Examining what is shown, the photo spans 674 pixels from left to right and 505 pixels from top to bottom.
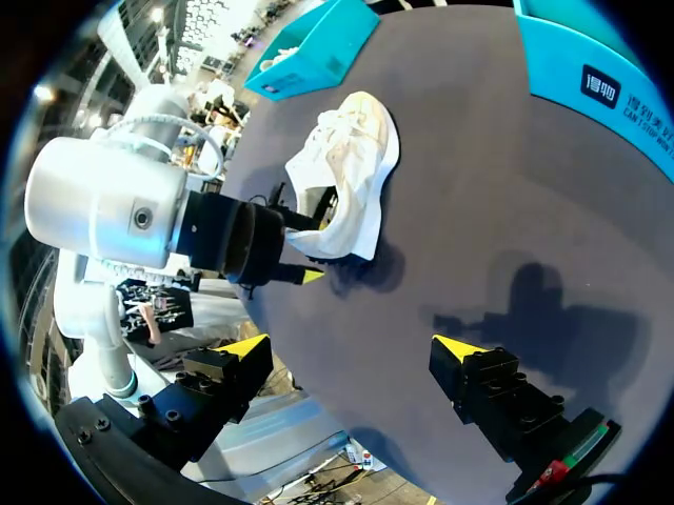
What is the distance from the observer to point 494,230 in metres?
0.219

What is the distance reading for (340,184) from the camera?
0.250 metres

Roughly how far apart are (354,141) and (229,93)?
8.720 ft

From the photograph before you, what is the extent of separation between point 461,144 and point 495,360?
27.7 centimetres

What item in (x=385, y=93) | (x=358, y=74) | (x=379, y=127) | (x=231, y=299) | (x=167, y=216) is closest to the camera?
(x=167, y=216)

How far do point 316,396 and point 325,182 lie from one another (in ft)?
1.282

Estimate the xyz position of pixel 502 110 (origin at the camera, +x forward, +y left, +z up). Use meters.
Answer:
(0.200, -0.208, 0.204)

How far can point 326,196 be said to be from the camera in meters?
0.310

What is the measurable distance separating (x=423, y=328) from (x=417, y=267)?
8.0 centimetres

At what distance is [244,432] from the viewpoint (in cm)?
42.9

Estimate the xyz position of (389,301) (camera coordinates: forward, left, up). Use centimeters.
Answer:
(30.1, -5.2, -6.0)

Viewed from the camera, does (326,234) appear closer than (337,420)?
Yes

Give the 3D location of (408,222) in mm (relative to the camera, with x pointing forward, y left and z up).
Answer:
(291, -76, 49)

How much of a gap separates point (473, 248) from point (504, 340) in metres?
0.117

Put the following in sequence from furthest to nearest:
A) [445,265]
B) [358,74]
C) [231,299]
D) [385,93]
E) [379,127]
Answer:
[231,299]
[358,74]
[385,93]
[379,127]
[445,265]

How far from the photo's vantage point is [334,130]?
25.9 centimetres

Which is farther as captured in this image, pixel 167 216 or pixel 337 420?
pixel 337 420

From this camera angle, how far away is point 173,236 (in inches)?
5.45

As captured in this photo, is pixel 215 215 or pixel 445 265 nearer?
pixel 215 215

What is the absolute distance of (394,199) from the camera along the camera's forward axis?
1.005ft

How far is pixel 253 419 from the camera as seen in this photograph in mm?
487

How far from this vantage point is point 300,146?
463 millimetres

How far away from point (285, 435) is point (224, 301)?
4.150ft
